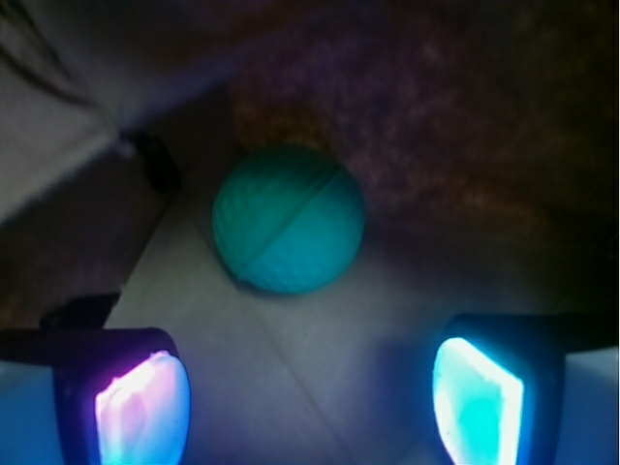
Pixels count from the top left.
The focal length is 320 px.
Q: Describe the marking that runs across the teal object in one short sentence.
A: A straight diagonal line runs across it.
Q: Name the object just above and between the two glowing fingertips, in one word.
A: Ball
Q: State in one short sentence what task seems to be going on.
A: The gripper seems to be approaching a teal ball to pick it up.
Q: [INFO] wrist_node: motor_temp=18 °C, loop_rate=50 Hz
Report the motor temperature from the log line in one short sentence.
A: The motor temperature is 18 °C.
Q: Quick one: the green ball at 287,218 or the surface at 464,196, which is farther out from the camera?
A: It would be the surface at 464,196.
